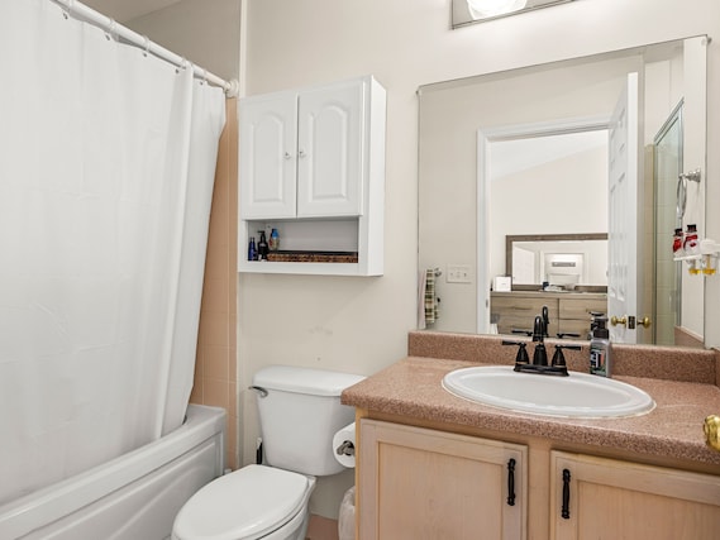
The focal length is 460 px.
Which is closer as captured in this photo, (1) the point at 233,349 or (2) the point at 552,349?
(2) the point at 552,349

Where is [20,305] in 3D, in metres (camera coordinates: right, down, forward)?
(-0.98, 0.10, 1.33)

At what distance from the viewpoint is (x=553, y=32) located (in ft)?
5.27

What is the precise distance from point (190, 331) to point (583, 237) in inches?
61.7

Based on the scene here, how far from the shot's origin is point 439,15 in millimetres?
1757

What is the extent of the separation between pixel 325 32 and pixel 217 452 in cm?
188

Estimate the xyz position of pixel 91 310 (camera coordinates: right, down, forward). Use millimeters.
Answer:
(-891, 134, 1530)

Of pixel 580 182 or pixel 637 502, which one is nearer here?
pixel 637 502

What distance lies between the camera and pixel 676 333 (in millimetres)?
1471

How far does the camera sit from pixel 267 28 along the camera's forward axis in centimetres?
210

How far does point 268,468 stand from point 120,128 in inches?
53.2

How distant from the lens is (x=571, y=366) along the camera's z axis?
156cm

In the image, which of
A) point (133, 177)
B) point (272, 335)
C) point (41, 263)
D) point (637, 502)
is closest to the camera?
point (637, 502)

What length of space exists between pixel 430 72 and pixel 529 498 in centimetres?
147

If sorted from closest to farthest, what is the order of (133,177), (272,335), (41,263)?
(41,263) < (133,177) < (272,335)

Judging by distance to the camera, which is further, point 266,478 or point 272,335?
point 272,335

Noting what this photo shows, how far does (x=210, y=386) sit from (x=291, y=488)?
0.77 metres

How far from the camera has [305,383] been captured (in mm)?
1794

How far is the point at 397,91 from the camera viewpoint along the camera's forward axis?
1838 millimetres

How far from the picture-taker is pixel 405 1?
5.93ft

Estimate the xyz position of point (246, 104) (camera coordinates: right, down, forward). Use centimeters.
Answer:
(-47, -68, 190)

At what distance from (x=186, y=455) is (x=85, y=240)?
932mm

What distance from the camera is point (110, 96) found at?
5.19 feet
